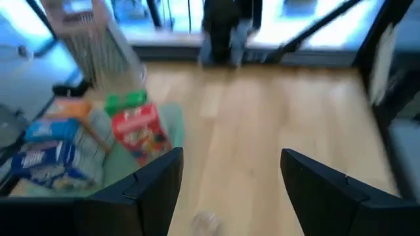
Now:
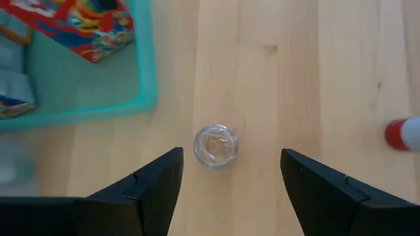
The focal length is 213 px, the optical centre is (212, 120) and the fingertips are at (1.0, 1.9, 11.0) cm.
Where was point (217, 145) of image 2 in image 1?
[206, 227]
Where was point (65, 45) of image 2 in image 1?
[134, 158]
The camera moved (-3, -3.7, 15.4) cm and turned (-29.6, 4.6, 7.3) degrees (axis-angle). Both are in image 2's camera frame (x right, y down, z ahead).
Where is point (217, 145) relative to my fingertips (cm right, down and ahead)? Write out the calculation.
Match in image 1: (206, 227)
Lens distortion: small
Corrected for the turn = (206, 227) rotated by (29.6, -4.6, -7.3) degrees = (196, 110)
Disparity in y = 110 - 145 = -35 px
Pixels from centre = 110 - 120 = -10 px
Depth = (focal length · move down - pixels from centre · move ahead) / disparity = (213 · (-3.7) - (-10) · 15.4) / (-35) = (-788.1 - (-154)) / (-35) = -634.1 / (-35) = 18.1 cm
Right of the camera = (x - centre x) · depth / focal length = (217 - 212) · 18.1 / 213 = 0.4 cm
Down from the camera = (y - centre y) · depth / focal length = (145 - 120) · 18.1 / 213 = 2.1 cm
Offset = (right, down, depth) - fingertips = (0.4, 2.1, 18.1) - (1.0, 1.9, 11.0) = (-0.6, 0.2, 7.1) cm
If I closed now, would that point be between the fingertips? no
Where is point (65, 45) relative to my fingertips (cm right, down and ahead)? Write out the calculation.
Match in image 1: (134, 158)
Lens distortion: small
Corrected for the turn = (134, 158) rotated by (29.6, -4.6, -7.3) degrees = (109, 56)
Disparity in x = 109 - 65 = 44 px
Pixels from centre = 109 - 212 = -103 px
Depth = (focal length · move right - pixels from centre · move ahead) / disparity = (213 · (-3) - (-103) · 15.4) / 44 = (-639 - (-1586.2)) / 44 = 947.2 / 44 = 21.5 cm
Right of the camera ≈ -15.0 cm
Down from the camera ≈ -7.7 cm
Offset = (right, down, depth) - fingertips = (-15.0, -7.7, 21.5) - (1.0, 1.9, 11.0) = (-16.0, -9.6, 10.5) cm
If I closed now, would that point be between the fingertips? no
